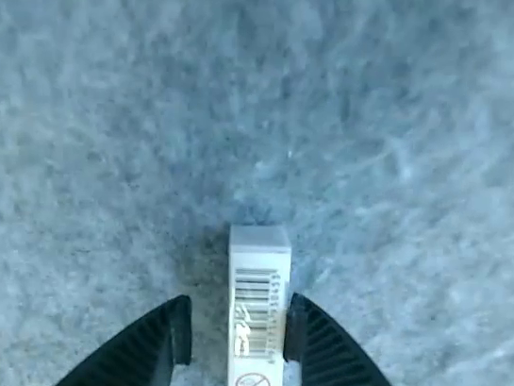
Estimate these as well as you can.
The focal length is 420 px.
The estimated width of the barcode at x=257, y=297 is 1.2 cm.
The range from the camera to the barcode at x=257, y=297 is 12.1 cm.
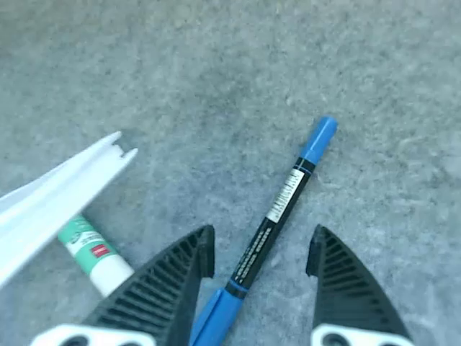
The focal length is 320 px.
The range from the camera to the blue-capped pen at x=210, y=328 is 16.0 cm.
